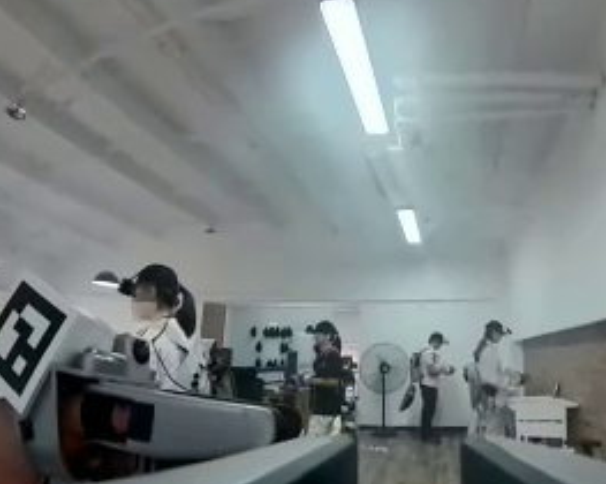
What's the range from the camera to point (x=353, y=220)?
About 203 inches from the camera.
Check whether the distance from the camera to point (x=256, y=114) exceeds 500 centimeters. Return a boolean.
False
